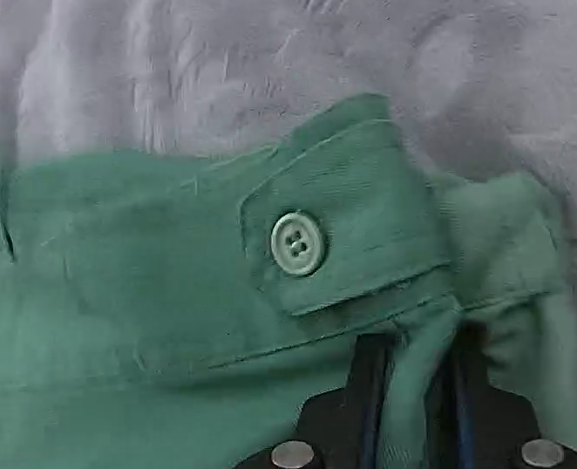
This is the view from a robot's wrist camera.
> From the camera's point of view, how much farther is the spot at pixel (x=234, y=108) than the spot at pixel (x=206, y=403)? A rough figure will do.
3 cm
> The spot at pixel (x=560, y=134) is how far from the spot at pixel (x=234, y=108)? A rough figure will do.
9 cm
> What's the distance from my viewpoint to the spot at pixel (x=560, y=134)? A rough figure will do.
10 cm
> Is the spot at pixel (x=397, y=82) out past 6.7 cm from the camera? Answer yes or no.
Yes
